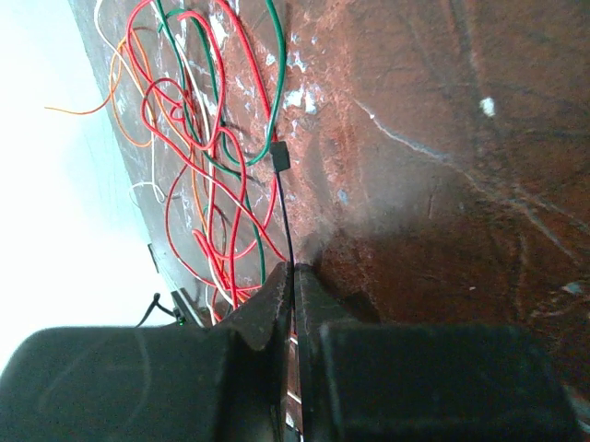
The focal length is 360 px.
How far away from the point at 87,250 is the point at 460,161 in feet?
2.613

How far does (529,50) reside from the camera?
0.183 feet

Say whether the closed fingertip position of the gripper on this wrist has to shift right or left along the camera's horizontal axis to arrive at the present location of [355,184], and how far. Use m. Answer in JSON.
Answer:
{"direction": "right", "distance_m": 0.022}

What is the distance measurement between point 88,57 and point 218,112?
543 millimetres

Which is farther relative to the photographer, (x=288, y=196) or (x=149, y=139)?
(x=149, y=139)

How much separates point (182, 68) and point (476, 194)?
0.569 feet

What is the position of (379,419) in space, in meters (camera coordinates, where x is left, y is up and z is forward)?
(-0.007, -0.016, 0.029)

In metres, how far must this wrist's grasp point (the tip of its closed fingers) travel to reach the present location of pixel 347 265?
0.035

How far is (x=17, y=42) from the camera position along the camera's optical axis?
58.0 cm

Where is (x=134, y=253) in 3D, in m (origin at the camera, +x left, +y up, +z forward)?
(0.352, -0.064, 0.775)

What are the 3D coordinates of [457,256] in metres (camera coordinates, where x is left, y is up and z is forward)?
(-0.036, -0.007, 0.081)

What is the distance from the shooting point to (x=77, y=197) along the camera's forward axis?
0.687m

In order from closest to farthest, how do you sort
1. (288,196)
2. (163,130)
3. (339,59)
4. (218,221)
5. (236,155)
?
(339,59) → (288,196) → (236,155) → (218,221) → (163,130)

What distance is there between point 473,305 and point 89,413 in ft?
0.255

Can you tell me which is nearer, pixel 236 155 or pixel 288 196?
pixel 288 196

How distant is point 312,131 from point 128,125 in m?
0.414

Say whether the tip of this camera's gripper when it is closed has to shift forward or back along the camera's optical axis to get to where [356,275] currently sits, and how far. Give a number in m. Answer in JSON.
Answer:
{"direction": "back", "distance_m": 0.029}

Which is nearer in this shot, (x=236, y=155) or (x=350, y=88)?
(x=350, y=88)

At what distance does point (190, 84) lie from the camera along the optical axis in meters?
0.197

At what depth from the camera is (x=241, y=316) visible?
8.6cm

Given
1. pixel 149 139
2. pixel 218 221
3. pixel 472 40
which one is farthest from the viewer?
pixel 149 139

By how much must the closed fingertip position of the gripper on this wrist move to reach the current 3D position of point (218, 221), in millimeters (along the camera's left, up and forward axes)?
(47, 20, 92)

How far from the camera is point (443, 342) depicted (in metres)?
0.033

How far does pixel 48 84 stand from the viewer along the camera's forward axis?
2.017 feet

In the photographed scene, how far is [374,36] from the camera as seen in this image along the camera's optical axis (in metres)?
0.080

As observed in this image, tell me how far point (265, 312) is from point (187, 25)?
152 mm

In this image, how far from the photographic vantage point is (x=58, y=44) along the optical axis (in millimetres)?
606
